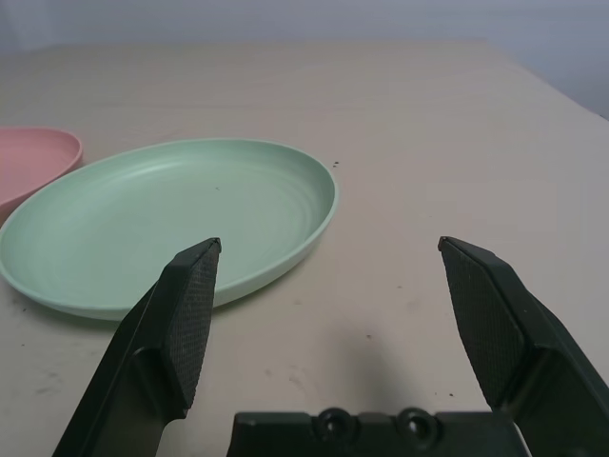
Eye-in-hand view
depth of the green plate seen at (172, 214)
It's roughly 24.2 cm from the lens.
If you stretched a string from the green plate seen at (172, 214) straight to point (402, 390), how long would it be?
I'd say 17.2 cm.
Give the depth of point (190, 312) relative to the camera.
About 9.5 cm.
Find the depth of point (402, 390).
14.1 cm or so.
what depth is point (333, 377) at
Close to 14.7 cm.
Give me the range from the camera to point (520, 244).
Somewhere near 21.0 cm.
